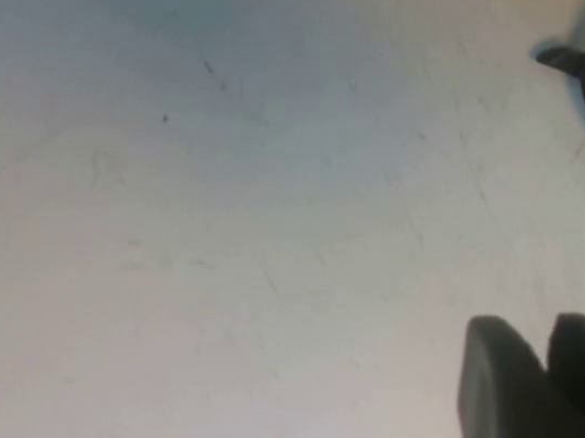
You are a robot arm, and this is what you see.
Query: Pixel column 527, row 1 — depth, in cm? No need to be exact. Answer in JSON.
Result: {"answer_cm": 25}
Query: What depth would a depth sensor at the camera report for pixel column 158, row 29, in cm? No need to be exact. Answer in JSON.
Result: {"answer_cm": 25}
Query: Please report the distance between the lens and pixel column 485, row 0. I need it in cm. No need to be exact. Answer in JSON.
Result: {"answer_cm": 25}
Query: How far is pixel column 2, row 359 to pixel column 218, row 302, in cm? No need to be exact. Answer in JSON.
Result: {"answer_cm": 8}
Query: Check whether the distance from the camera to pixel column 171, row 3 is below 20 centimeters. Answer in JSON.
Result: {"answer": false}
